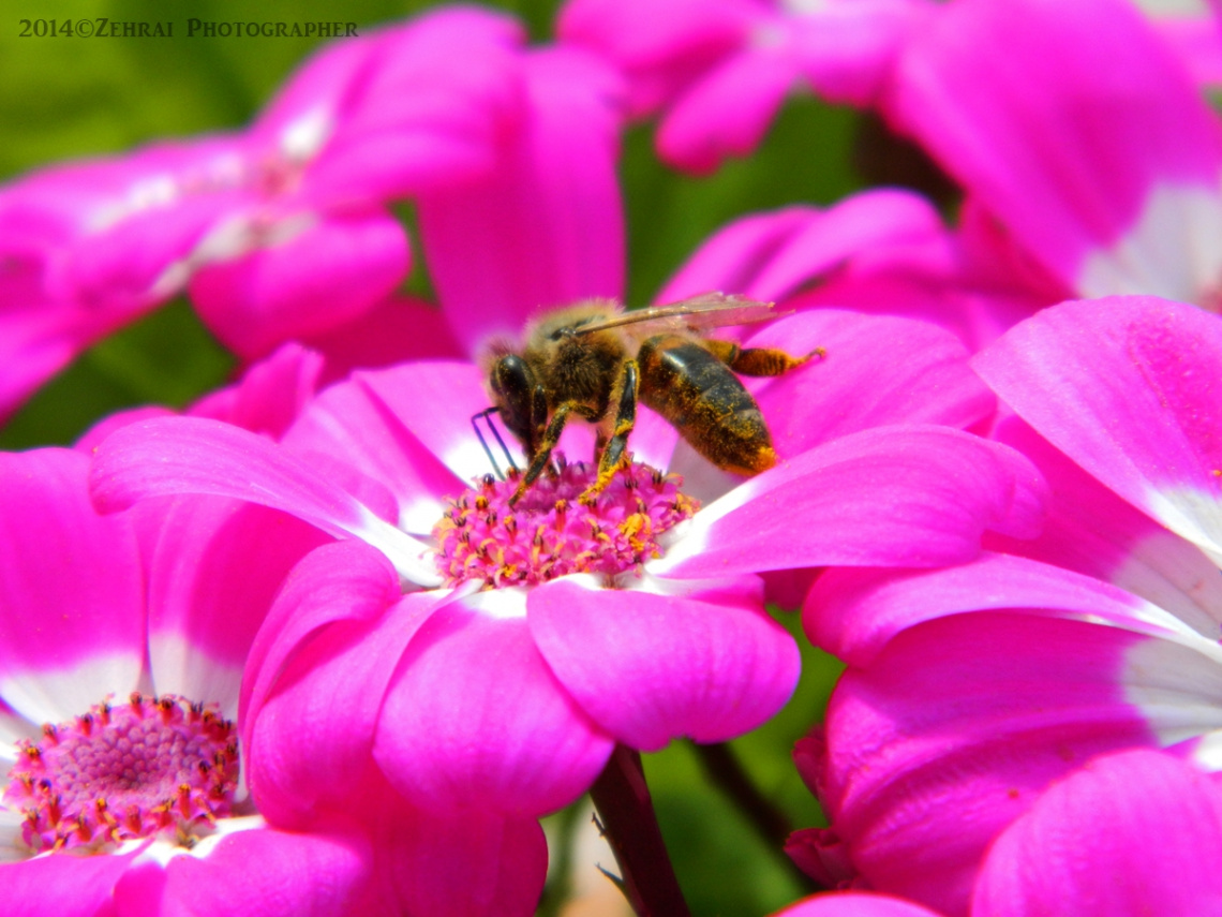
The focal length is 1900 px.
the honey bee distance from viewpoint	8.7 centimetres
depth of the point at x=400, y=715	6.6 centimetres
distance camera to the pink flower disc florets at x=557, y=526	8.2 centimetres
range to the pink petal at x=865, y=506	6.9 centimetres
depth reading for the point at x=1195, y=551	7.4 centimetres
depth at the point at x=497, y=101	10.6 centimetres
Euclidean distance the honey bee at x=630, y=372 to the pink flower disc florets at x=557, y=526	0.9 centimetres
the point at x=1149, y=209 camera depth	10.1 centimetres
